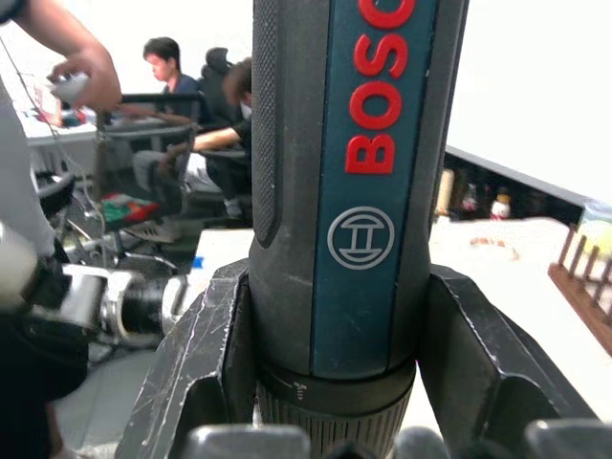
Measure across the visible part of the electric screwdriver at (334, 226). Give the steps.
Physical size ≈ 3.2 cm
Edges: (253, 225), (429, 229)
Size in the image = √((429 − 253)² + (229 − 225)²) = 176 px
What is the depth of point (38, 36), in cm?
68.3
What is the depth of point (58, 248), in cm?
67.0
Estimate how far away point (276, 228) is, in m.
0.07
